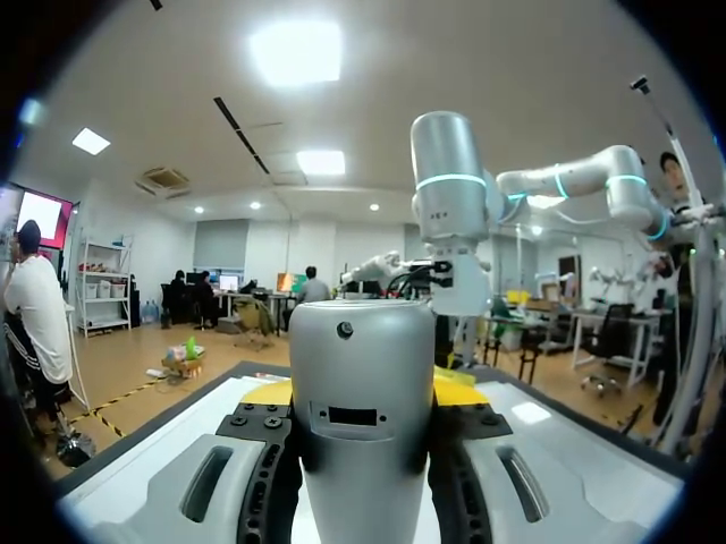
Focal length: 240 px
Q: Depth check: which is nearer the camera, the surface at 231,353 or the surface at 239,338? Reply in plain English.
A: The surface at 231,353 is nearer the lens.
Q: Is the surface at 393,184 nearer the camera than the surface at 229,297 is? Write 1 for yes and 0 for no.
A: 1
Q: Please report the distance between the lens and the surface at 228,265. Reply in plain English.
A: That's 15 ft.
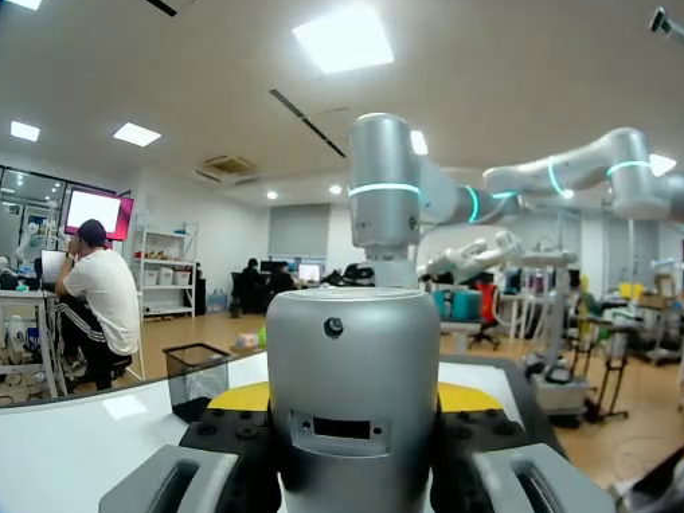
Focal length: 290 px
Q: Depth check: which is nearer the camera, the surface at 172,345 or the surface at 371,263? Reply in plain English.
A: The surface at 371,263 is nearer the lens.
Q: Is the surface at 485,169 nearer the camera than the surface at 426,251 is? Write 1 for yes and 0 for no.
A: 1
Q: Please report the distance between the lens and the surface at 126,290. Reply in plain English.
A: That's 4 ft.
